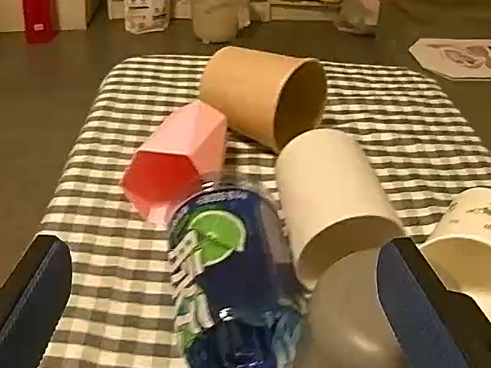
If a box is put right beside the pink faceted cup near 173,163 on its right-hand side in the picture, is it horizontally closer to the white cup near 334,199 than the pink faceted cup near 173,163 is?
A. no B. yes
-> B.
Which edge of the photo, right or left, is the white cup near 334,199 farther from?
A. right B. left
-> B.
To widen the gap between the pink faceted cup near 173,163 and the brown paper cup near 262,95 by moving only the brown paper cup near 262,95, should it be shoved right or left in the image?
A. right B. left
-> A.
